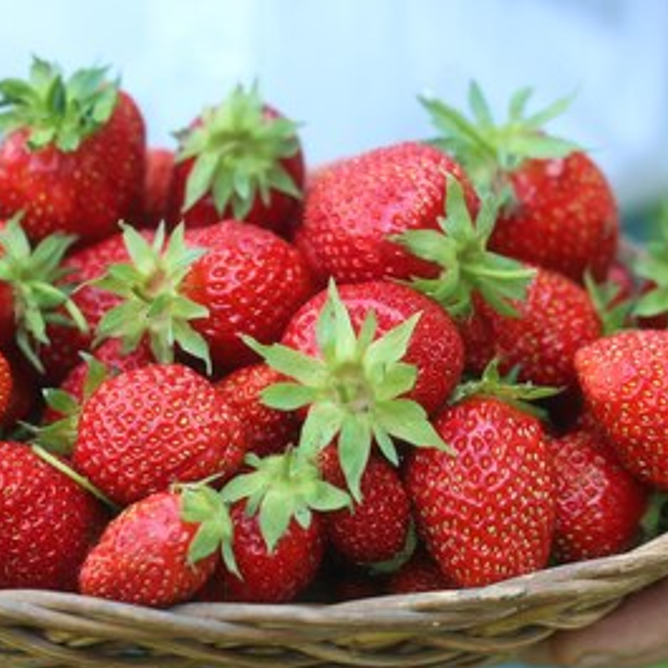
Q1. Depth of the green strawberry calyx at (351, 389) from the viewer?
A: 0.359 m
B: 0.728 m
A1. B

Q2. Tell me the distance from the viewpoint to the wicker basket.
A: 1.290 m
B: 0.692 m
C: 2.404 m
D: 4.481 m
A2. B

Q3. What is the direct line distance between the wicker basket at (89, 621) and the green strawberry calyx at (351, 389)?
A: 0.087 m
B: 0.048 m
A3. A

